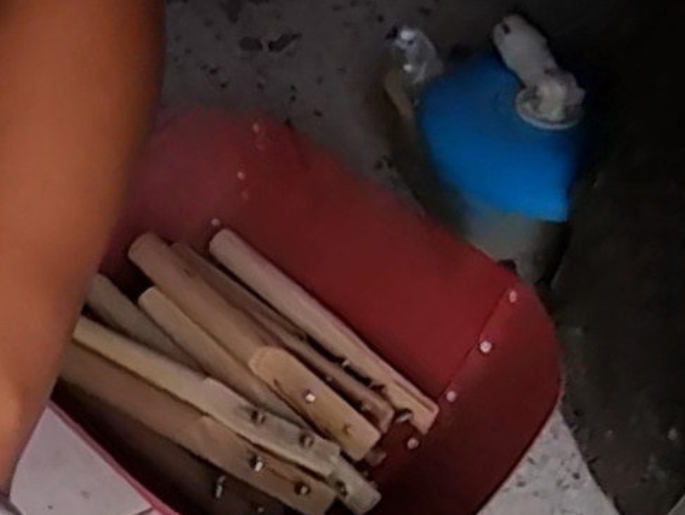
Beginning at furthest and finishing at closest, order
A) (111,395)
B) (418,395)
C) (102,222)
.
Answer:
(418,395), (111,395), (102,222)

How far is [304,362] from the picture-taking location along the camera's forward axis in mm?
526

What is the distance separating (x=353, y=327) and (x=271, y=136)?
0.132 m

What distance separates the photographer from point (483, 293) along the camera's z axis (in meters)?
0.539

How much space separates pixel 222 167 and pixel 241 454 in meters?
0.214

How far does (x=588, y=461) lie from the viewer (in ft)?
1.867

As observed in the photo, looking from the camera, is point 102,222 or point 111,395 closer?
point 102,222

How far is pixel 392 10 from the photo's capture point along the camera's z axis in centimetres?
92.7

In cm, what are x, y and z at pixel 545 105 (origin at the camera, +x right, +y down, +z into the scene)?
(13.1, -9.8, 65.6)

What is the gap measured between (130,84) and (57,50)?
28 millimetres

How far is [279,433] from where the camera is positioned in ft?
1.565

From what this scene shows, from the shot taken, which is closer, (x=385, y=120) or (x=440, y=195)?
(x=440, y=195)

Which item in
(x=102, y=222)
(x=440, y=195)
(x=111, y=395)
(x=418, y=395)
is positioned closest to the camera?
(x=102, y=222)

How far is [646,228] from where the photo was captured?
52.3 cm

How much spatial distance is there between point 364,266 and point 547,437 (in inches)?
5.89

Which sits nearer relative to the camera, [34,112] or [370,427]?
[34,112]

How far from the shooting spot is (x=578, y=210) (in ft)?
1.938

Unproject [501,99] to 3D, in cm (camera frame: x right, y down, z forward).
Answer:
(10.6, -10.6, 67.6)

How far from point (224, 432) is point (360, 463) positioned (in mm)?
79

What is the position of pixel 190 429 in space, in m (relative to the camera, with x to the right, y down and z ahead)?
(-0.075, 0.085, 0.468)

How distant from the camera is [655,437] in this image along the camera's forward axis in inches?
20.13

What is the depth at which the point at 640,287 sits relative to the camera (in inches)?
20.95

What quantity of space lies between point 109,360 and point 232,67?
0.407m
